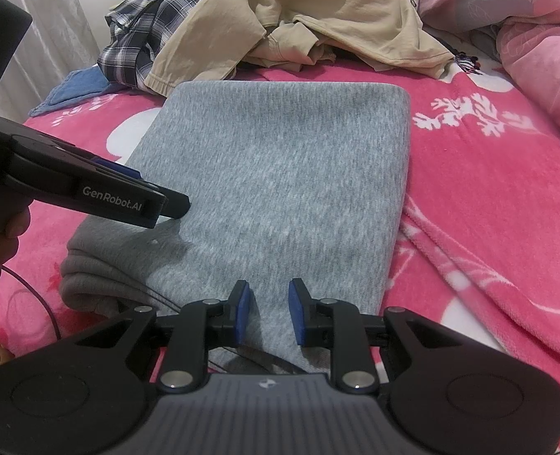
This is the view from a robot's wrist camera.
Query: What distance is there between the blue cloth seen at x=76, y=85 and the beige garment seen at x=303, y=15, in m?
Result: 0.446
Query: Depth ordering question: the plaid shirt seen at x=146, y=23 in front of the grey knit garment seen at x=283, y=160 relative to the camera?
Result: No.
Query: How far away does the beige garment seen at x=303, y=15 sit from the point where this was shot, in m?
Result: 0.329
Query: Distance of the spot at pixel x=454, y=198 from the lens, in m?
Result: 0.205
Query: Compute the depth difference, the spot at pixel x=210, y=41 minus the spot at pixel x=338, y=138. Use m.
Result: 0.147
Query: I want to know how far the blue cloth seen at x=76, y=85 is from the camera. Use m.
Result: 0.460
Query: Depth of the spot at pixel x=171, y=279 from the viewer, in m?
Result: 0.153
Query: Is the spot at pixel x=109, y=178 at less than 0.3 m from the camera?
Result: Yes.
